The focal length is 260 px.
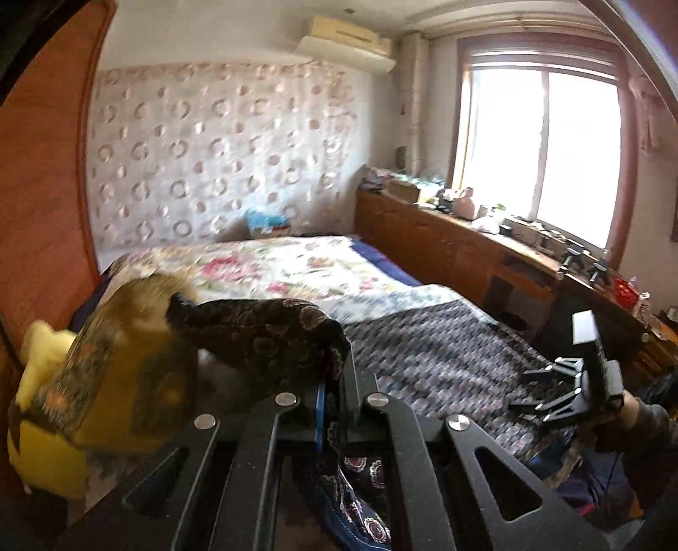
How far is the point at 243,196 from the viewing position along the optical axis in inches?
73.56

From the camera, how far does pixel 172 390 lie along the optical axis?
20.0 cm

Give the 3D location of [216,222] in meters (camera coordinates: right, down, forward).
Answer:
(-0.888, -0.490, 1.844)

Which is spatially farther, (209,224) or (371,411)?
(209,224)

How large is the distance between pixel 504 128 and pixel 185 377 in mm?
2213

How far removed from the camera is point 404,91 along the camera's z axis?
5.844 feet

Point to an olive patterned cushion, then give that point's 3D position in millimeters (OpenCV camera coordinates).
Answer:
[123,339], at (-255, 65, 242)

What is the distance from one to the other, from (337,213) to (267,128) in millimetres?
971

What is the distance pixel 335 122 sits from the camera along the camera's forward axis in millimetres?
1891

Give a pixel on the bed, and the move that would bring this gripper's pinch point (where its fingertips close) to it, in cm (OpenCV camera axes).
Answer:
(271, 263), offset (-28.2, -14.0, 107.4)

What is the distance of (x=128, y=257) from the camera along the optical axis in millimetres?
999

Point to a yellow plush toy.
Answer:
[49, 459]

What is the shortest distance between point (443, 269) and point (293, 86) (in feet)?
5.856

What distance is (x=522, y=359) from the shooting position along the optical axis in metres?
0.333

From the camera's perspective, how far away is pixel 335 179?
7.013 feet

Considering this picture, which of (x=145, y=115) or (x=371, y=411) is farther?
(x=145, y=115)

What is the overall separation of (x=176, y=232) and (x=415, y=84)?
227.9cm

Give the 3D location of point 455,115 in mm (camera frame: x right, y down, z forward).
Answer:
(979, -1346, 1586)

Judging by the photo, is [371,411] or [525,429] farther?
[525,429]

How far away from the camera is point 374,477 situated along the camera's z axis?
182 millimetres
